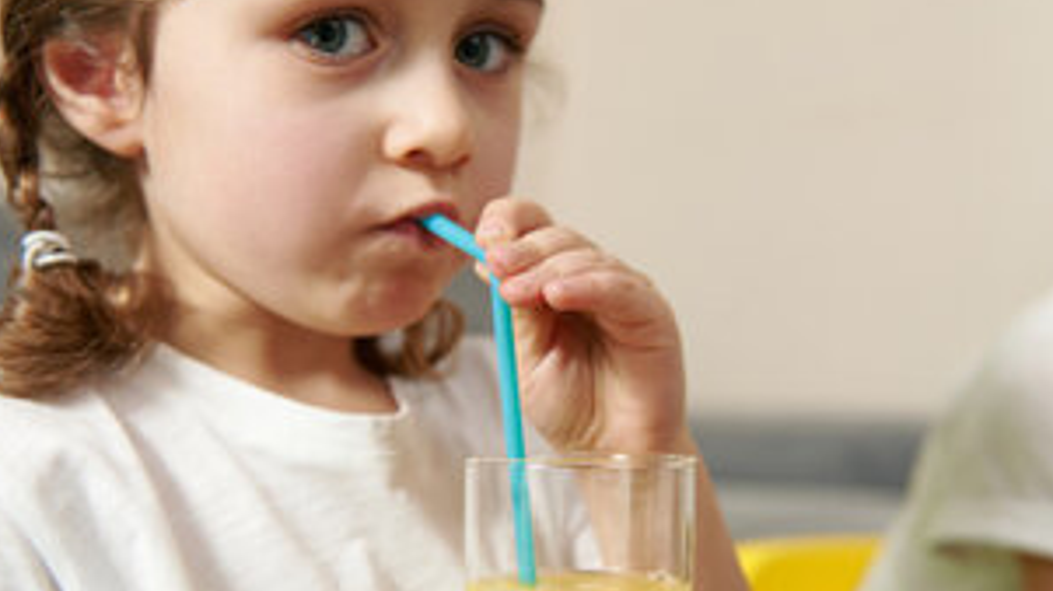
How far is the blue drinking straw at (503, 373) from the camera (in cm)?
61.7
